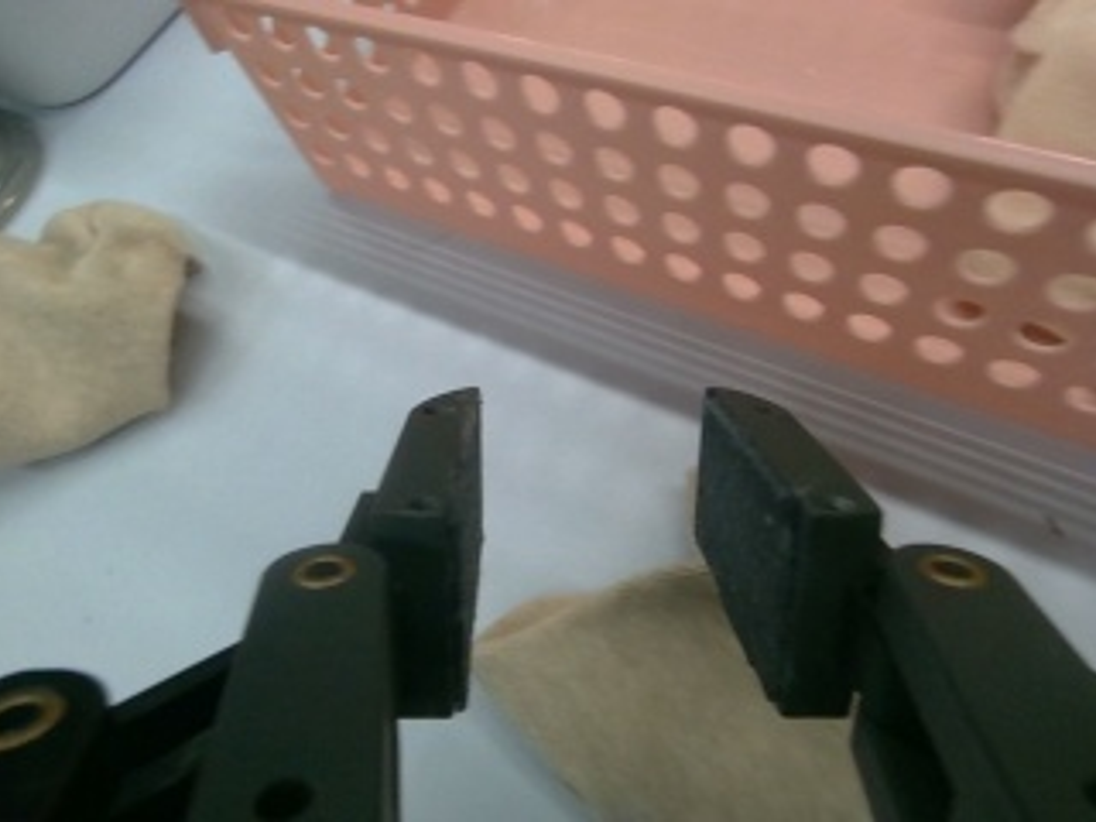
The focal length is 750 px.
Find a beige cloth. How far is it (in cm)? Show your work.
Pixel: (11, 340)
Endpoints: (13, 241), (13, 464)
Size in the image = 464 - 241 = 223 px
Actual size ~ 6.3 cm
Distance from the camera = focal length * actual size / size in the image = 750 * 6.3 / 223 = 21.2 cm
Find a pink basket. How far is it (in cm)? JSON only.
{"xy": [734, 155], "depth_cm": 14.2}
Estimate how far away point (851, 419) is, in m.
0.18
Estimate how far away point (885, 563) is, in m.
0.07
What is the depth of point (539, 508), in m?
0.19
